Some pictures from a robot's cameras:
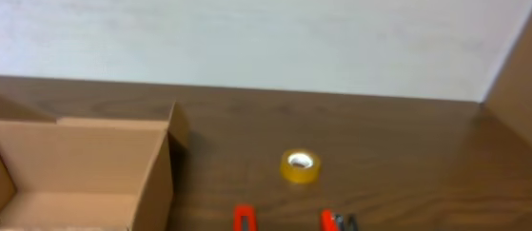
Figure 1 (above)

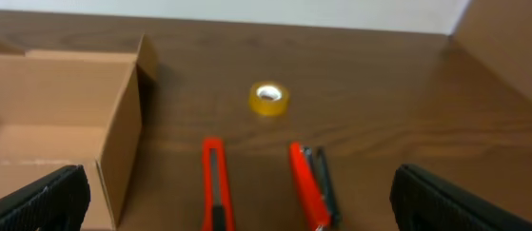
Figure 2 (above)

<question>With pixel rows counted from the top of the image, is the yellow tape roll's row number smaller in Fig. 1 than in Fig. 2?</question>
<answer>No</answer>
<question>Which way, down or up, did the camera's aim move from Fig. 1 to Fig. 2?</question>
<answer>Down</answer>
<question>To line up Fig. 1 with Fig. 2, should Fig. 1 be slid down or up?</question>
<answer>Up</answer>
